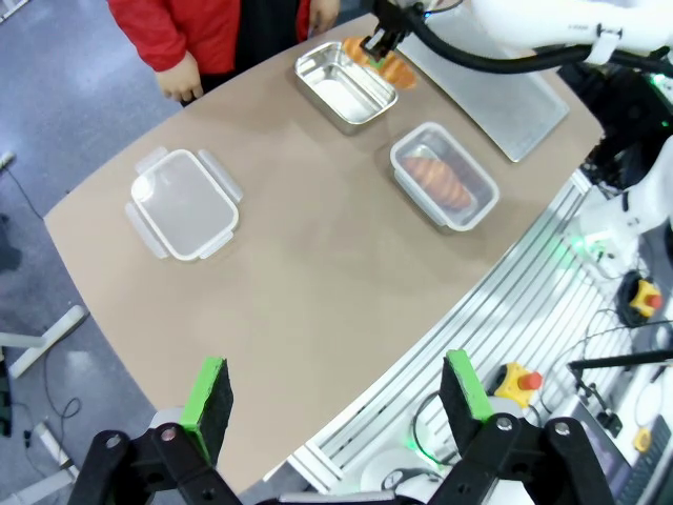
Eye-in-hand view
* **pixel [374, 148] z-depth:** 26.8 inches
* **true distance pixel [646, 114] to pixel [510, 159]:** 54.2 inches
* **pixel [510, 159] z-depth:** 28.4 inches
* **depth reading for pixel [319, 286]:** 23.8 inches
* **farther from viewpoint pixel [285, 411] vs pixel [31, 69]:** pixel [31, 69]
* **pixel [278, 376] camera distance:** 22.1 inches
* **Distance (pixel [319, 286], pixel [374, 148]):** 10.9 inches
